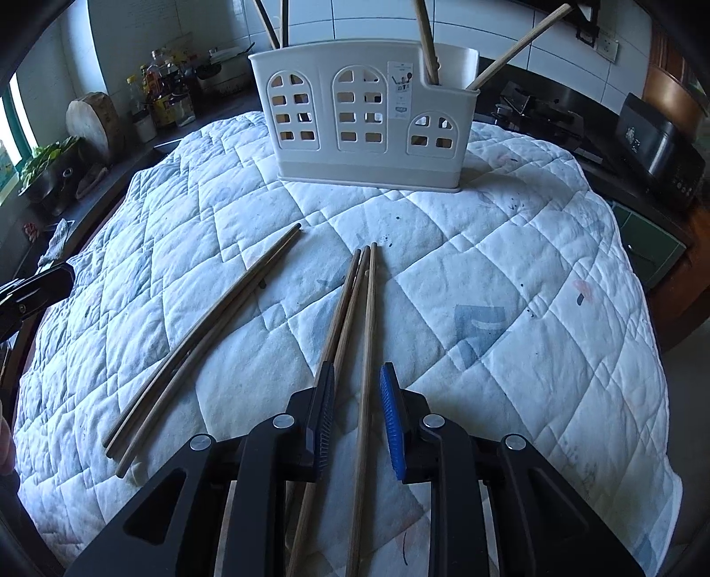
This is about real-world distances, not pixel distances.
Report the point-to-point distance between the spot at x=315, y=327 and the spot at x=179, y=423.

Roughly 11.2 cm.

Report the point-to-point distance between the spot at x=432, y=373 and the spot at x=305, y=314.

Roughly 8.7 cm.

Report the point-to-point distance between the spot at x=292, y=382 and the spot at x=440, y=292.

Roughly 11.2 cm.

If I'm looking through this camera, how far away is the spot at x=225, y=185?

Roughly 27.3 cm.

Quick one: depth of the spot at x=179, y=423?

Roughly 13.6 cm.

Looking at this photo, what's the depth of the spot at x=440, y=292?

Roughly 18.0 cm.

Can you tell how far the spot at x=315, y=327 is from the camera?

Roughly 17.1 cm.

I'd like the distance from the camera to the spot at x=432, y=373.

Roughly 15.1 cm.

